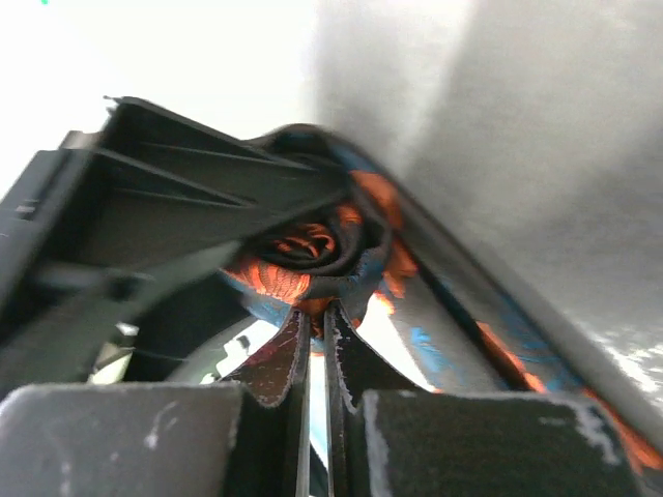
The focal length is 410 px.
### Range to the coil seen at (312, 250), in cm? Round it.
14 cm.

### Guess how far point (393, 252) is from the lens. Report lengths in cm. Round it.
Somewhere near 14 cm.

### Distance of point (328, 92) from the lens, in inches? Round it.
Somewhere near 5 in.

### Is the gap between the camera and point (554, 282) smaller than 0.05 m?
No

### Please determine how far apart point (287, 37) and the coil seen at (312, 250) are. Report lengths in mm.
roughly 75 mm

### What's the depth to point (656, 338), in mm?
Roughly 77 mm from the viewpoint.

